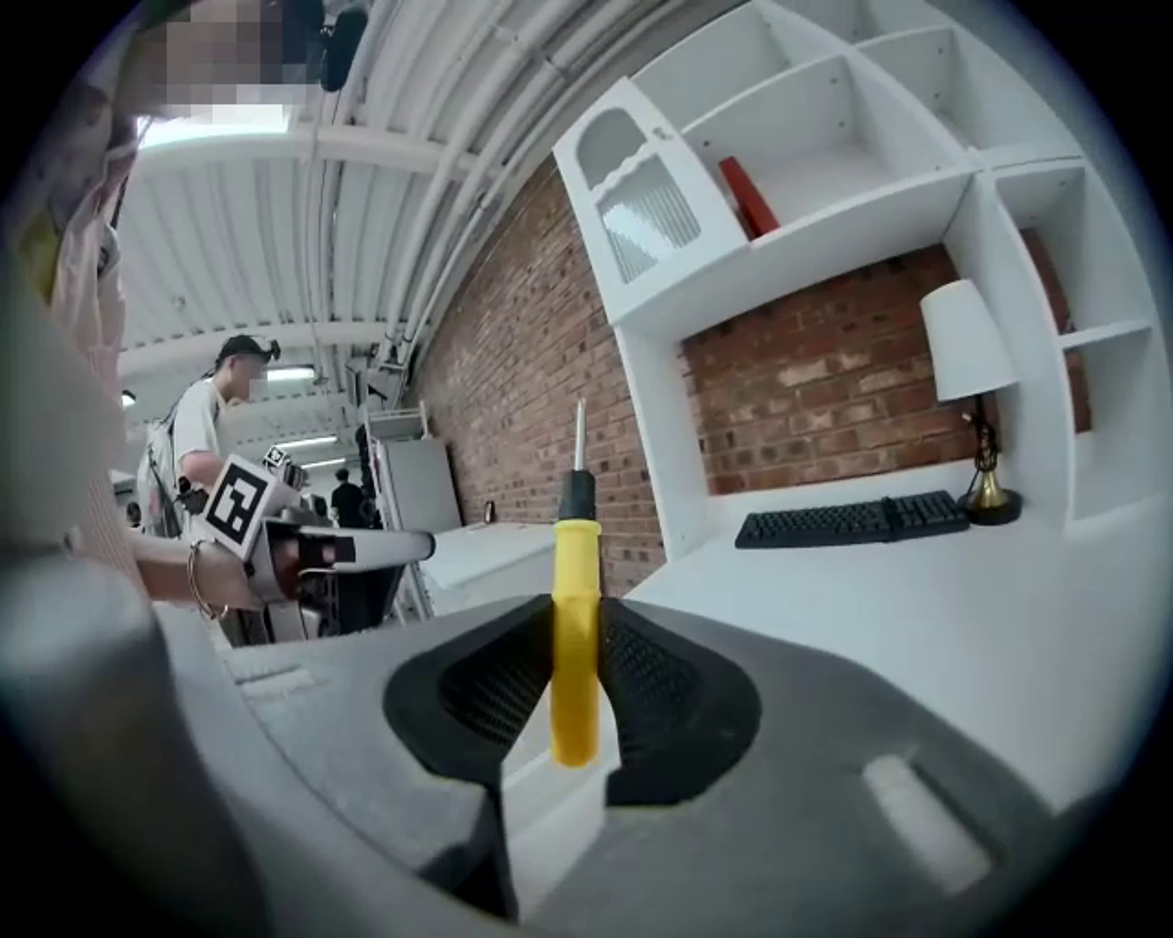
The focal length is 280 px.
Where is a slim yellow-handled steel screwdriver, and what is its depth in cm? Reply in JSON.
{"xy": [572, 614], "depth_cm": 10.1}
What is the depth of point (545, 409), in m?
1.259
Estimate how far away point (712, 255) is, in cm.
36.1
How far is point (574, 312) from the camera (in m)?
1.021
